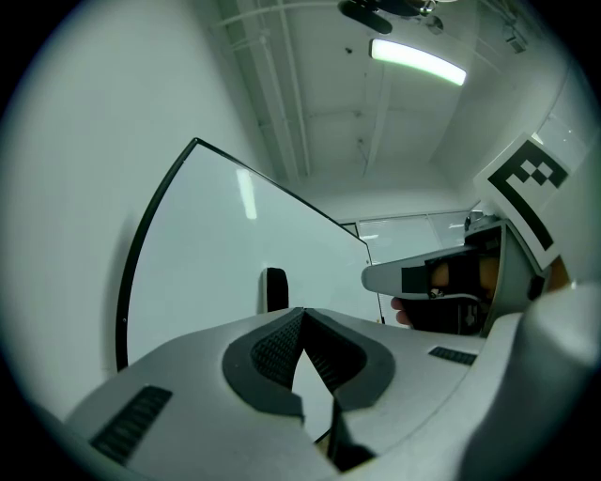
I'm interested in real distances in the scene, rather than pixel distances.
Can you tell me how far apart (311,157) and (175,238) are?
255.2cm

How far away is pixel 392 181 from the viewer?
2185 mm

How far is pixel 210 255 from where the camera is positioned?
0.259 m

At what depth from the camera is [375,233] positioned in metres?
1.954

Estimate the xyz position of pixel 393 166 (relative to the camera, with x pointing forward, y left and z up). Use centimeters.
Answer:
(228.9, -180.7, 141.8)

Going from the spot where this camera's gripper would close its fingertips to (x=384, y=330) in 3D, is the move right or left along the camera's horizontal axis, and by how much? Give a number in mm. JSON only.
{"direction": "right", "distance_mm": 40}

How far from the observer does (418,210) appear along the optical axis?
76.06 inches

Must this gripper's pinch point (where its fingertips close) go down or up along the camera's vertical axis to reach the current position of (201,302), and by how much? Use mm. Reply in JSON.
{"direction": "down", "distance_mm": 63}

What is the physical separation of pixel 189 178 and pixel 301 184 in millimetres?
2375

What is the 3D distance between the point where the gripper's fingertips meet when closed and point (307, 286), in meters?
0.336

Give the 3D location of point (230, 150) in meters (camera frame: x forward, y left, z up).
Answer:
(0.963, 0.566, 0.715)

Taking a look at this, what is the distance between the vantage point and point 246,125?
1.233 meters

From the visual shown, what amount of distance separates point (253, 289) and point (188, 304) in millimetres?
137

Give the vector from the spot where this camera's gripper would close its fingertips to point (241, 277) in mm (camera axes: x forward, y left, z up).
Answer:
(182, 138, -30)

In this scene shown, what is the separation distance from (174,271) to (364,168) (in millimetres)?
2799

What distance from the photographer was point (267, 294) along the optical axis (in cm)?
30.1

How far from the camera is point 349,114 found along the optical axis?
5.220 ft

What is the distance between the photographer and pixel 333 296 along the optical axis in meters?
0.514

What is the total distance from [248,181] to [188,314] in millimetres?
371

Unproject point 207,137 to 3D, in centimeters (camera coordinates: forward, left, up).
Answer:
(68.2, 59.2, 64.4)

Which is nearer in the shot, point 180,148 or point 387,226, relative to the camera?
point 180,148

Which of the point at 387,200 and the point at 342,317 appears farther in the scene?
the point at 387,200

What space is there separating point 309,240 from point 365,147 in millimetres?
2489

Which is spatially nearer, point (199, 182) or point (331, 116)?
point (199, 182)

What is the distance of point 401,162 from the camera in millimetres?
2300

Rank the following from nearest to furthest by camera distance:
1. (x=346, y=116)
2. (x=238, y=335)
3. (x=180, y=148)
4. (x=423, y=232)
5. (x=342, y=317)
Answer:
(x=238, y=335), (x=342, y=317), (x=180, y=148), (x=346, y=116), (x=423, y=232)

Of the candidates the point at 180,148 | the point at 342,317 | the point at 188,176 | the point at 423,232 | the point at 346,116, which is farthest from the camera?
the point at 423,232
